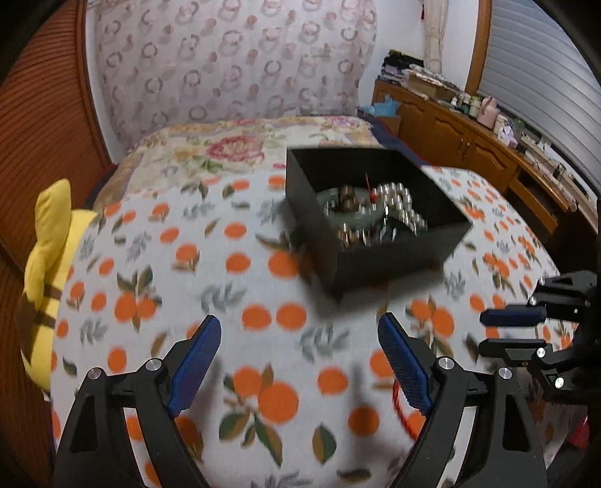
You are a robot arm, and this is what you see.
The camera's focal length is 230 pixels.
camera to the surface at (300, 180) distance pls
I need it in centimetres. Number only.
17.2

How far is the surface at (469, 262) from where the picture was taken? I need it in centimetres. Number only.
20.0

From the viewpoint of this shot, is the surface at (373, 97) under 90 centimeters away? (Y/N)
N.

